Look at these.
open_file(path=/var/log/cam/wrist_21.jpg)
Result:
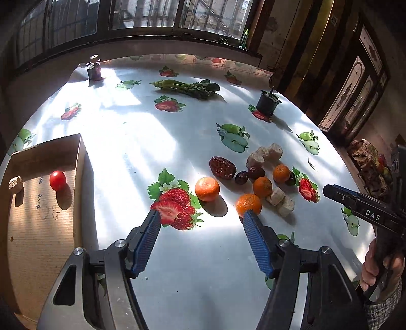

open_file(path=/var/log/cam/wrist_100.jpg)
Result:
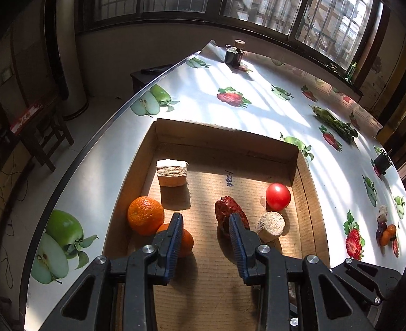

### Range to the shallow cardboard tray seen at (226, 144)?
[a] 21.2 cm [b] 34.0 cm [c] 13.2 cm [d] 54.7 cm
[a]

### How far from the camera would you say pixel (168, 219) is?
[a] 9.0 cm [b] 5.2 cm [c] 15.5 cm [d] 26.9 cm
[c]

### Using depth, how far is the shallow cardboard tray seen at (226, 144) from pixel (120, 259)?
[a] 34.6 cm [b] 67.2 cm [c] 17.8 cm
[c]

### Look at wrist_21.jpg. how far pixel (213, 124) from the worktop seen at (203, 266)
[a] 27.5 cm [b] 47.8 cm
[a]

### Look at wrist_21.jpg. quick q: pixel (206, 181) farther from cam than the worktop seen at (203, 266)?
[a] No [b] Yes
[b]

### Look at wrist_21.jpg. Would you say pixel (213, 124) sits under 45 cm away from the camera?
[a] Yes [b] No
[a]

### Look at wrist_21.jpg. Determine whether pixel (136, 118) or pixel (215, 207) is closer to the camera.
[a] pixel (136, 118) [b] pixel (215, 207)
[b]

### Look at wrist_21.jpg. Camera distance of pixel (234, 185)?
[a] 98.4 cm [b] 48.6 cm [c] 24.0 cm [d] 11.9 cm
[c]

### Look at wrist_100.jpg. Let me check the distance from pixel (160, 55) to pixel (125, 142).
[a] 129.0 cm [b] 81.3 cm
[a]

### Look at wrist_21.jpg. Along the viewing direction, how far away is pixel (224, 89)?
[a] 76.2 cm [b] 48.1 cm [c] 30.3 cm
[b]

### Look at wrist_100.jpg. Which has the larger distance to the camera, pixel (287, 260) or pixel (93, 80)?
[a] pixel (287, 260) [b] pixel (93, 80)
[b]

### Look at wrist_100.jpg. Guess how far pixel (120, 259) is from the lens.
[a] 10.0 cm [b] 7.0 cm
[b]

